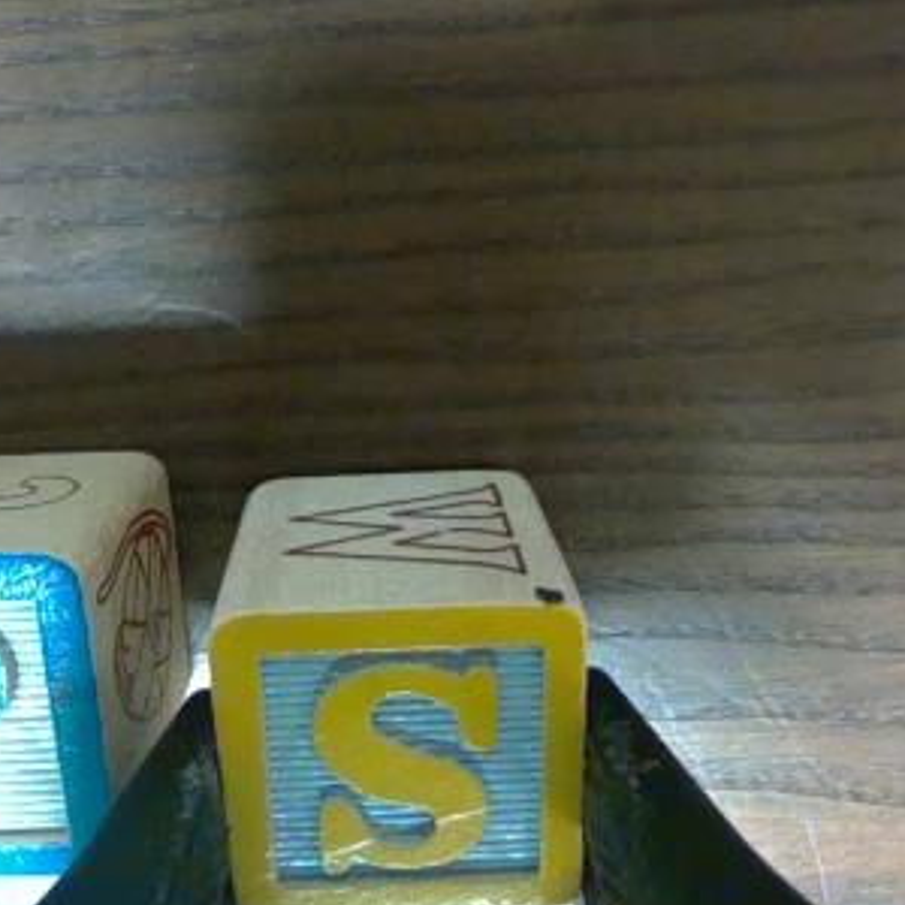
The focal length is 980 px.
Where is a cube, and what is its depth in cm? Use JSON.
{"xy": [396, 625], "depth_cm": 7.8}
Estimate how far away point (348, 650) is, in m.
0.08
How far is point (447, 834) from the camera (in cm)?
8.2
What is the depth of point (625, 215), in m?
0.10
